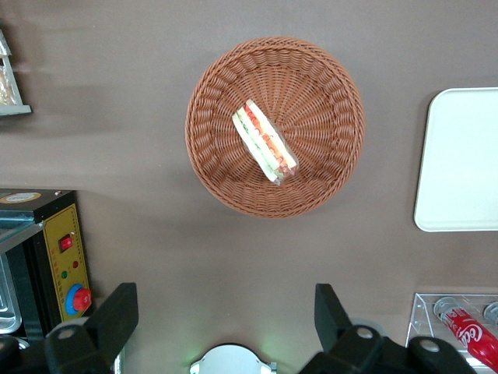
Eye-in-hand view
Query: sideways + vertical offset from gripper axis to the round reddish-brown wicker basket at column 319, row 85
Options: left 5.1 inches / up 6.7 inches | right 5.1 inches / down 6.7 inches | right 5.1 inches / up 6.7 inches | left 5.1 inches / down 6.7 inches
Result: right 5.1 inches / up 6.7 inches
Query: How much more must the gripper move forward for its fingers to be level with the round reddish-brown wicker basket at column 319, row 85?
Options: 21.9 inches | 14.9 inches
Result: 14.9 inches
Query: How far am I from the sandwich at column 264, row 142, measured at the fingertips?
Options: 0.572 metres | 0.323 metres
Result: 0.323 metres
